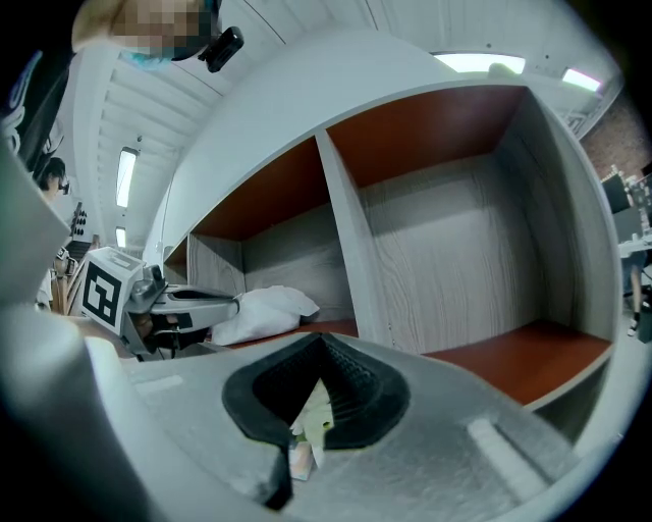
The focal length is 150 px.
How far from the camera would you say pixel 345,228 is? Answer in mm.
107 millimeters.
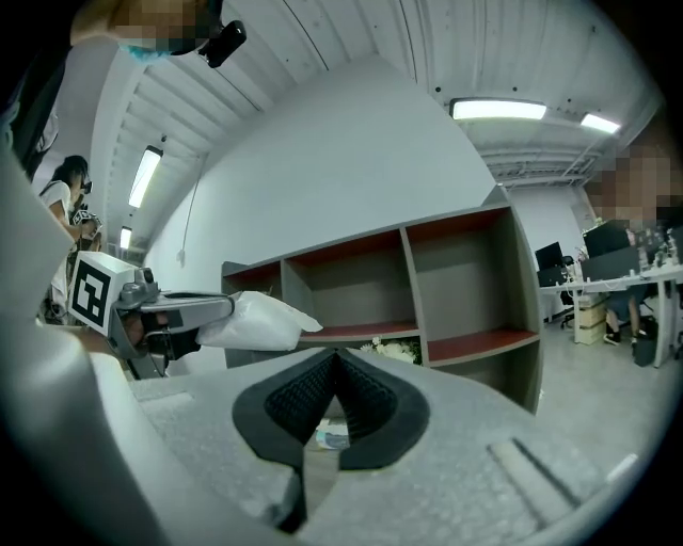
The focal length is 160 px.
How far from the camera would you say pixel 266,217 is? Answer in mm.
631 millimeters.
